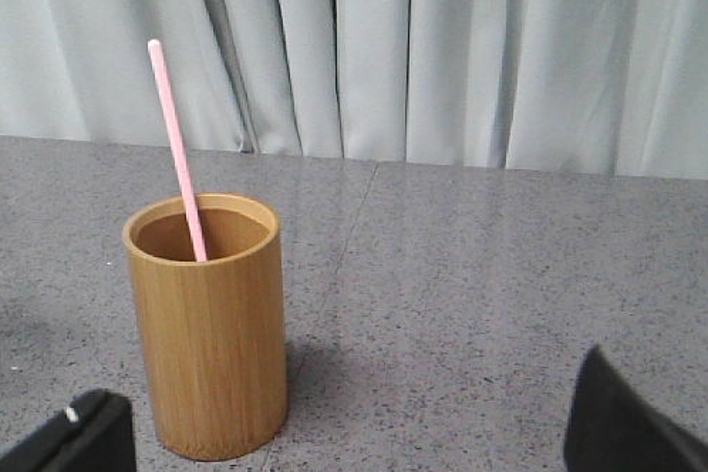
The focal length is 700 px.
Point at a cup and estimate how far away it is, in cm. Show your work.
Position in the image: (209, 316)
Opposite edges: (141, 336), (283, 316)
Span in pixels = √((283 − 141)² + (336 − 316)²) = 143 px
Actual span ≈ 7.6 cm
Distance from the camera = focal length × actual span / span in pixels = 700 × 7.6 / 143 = 37.2 cm
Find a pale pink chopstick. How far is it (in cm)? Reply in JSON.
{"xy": [196, 242], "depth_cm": 38.6}
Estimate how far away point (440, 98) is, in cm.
74.3
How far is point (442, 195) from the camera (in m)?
0.705
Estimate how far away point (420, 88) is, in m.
0.737
